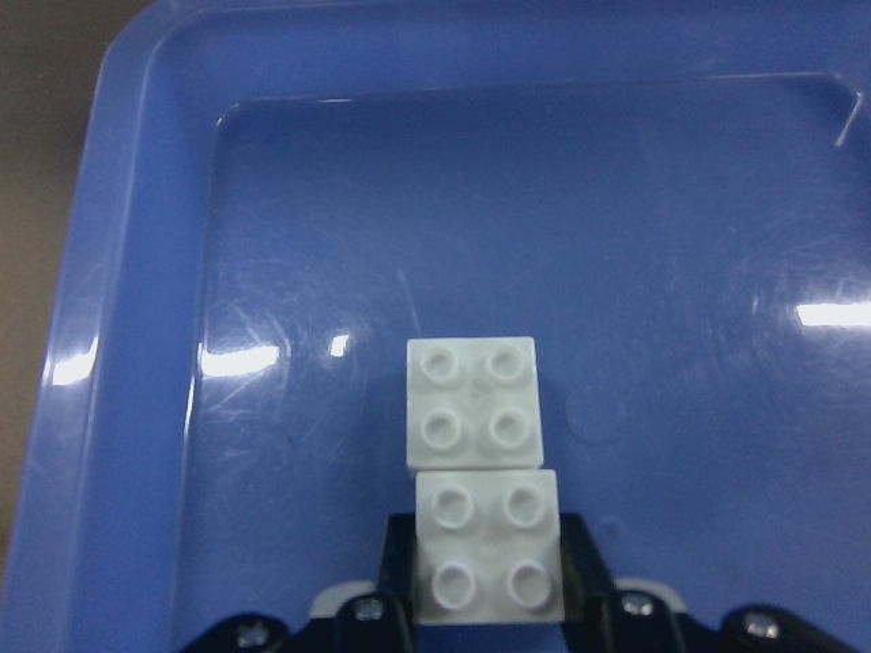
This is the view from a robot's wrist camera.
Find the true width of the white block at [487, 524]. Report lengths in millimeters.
roughly 30 millimeters
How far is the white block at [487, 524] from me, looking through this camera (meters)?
Somewhere near 0.137 meters.
